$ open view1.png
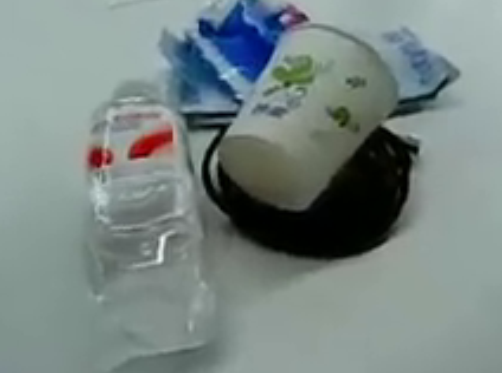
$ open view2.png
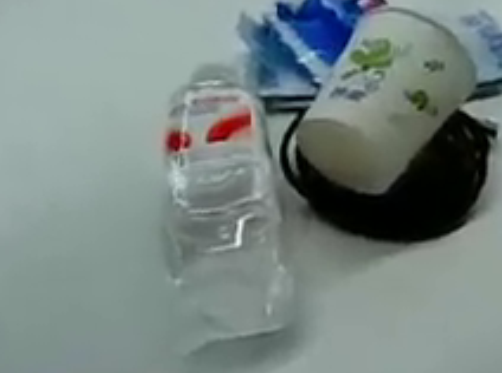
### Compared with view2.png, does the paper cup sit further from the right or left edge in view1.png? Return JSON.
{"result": "right"}

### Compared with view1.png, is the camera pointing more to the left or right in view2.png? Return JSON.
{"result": "left"}

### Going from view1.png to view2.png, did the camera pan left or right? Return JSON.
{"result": "left"}

